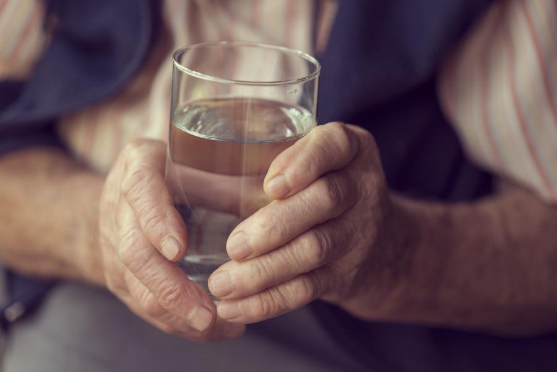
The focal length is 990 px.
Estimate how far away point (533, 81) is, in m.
0.706
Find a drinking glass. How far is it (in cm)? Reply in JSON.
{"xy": [230, 136], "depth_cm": 49.5}
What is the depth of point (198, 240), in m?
0.533
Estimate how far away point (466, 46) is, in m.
0.737
